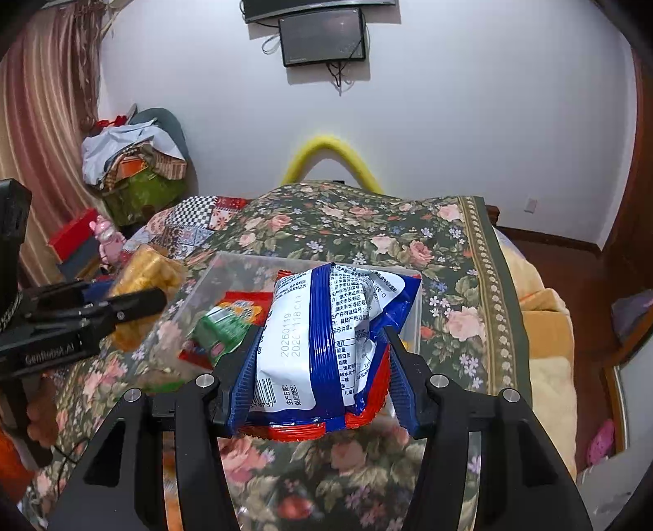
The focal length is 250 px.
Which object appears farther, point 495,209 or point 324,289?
point 495,209

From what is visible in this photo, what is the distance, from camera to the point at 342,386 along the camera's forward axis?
0.088 metres

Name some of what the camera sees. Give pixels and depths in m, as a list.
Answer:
- blue-and-white snack bag (327, 335): 0.096 m
- green packet (222, 327): 0.231 m
- red packet (241, 300): 0.291 m

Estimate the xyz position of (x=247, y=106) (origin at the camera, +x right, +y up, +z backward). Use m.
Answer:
(-0.423, 0.871, -1.152)

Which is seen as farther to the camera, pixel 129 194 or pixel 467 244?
pixel 129 194

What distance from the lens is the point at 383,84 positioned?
0.981 meters

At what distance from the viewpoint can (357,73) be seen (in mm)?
966

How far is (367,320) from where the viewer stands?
0.327 feet

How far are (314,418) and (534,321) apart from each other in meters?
0.321

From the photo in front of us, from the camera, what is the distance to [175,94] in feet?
3.642

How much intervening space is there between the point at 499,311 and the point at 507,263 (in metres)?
0.113

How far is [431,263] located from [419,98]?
1.042 metres

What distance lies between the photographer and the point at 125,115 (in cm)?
115.9

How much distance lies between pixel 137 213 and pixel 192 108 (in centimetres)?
71.5

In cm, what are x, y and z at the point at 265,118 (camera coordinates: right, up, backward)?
(-32.3, 79.8, -119.2)

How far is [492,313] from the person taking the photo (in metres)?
0.281

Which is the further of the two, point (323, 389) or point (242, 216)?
point (242, 216)

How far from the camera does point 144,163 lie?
111.0 centimetres
